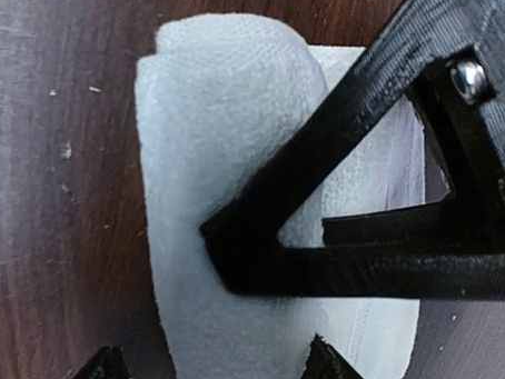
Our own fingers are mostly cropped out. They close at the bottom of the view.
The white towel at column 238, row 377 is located 0.8 cm from the end effector's fingertips.
